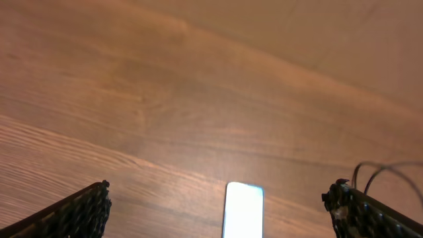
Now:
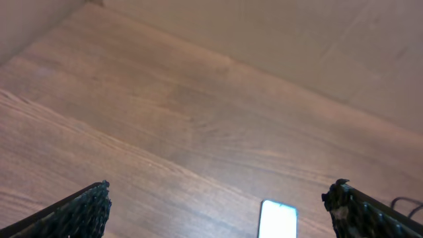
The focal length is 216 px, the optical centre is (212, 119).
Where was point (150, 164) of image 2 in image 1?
[95, 157]
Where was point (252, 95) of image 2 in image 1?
[213, 66]
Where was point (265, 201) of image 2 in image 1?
[230, 184]
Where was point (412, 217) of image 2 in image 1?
[372, 181]
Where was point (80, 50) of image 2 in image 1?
out of view
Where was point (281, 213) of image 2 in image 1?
[247, 193]
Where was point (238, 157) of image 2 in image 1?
[199, 138]
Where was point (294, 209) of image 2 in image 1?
[261, 189]
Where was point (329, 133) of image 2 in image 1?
[297, 103]
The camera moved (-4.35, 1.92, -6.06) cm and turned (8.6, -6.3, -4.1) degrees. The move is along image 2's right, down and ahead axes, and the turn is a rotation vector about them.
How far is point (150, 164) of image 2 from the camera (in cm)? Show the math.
In image 1: (95, 157)
Lens distortion: small
Corrected for the turn = (95, 157) rotated by (-8.6, 6.3, 4.1) degrees = (117, 181)
Disparity in x = 117 - 150 = -33 px
Pixels from centre = 117 - 212 = -95 px
Depth = (focal length * move right - pixels from centre * move ahead) / disparity = (216 * (-4.35) - (-95) * (-6.06)) / (-33) = (-939.6 - 575.7) / (-33) = -1515.3 / (-33) = 45.9 cm
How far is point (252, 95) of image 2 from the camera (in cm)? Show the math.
In image 1: (213, 66)
Lens distortion: small
Corrected for the turn = (213, 66) rotated by (-8.6, 6.3, 4.1) degrees = (239, 100)
Disparity in x = 239 - 252 = -13 px
Pixels from centre = 239 - 212 = 27 px
Depth = (focal length * move right - pixels from centre * move ahead) / disparity = (216 * (-4.35) - 27 * (-6.06)) / (-13) = (-939.6 - (-163.62)) / (-13) = -775.98 / (-13) = 59.7 cm
